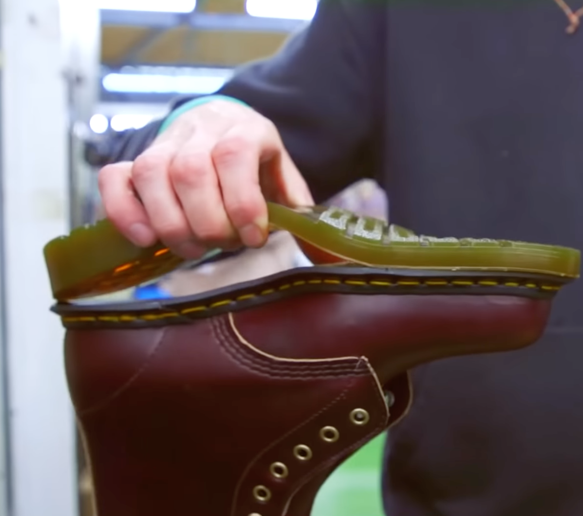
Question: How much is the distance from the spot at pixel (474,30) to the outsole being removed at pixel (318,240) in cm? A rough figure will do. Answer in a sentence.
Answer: The straight-line distance between the spot at pixel (474,30) and the outsole being removed at pixel (318,240) is 32cm.

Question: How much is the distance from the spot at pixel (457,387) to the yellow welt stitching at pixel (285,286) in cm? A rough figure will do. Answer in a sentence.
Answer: The straight-line distance between the spot at pixel (457,387) and the yellow welt stitching at pixel (285,286) is 26cm.

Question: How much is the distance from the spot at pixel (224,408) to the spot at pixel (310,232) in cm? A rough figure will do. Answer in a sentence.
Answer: The straight-line distance between the spot at pixel (224,408) and the spot at pixel (310,232) is 11cm.

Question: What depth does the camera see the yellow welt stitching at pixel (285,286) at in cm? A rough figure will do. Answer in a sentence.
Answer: The image puts the yellow welt stitching at pixel (285,286) at a depth of 65cm.

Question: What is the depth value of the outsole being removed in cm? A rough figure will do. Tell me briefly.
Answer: The outsole being removed is at a depth of 65cm.

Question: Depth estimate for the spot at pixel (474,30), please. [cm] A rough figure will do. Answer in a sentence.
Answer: The image puts the spot at pixel (474,30) at a depth of 90cm.

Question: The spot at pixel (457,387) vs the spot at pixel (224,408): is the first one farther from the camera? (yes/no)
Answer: Yes

